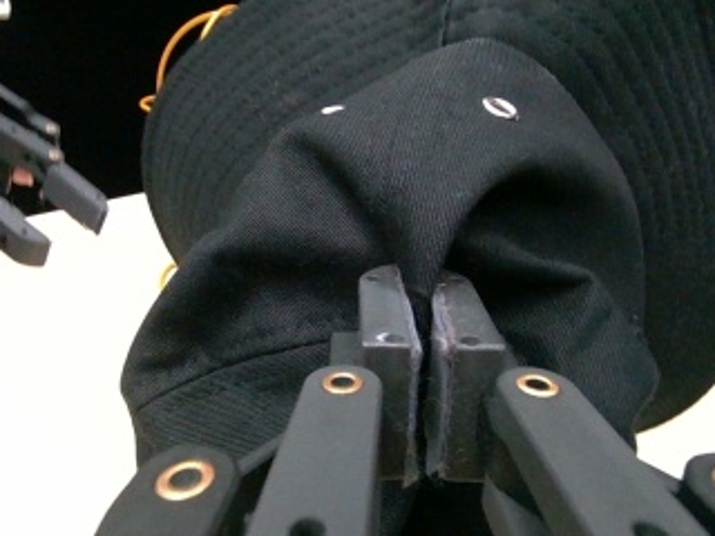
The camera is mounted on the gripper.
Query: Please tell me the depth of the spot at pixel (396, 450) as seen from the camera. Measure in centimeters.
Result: Somewhere near 8.0 cm.
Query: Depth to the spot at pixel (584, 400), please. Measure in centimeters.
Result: Its depth is about 6.5 cm.
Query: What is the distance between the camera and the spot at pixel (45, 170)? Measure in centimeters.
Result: Estimated at 28.2 cm.
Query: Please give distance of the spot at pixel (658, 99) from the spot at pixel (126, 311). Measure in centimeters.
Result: Close to 43.5 cm.
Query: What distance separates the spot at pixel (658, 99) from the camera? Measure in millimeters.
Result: That's 136 mm.
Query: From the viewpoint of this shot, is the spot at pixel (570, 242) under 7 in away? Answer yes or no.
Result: yes
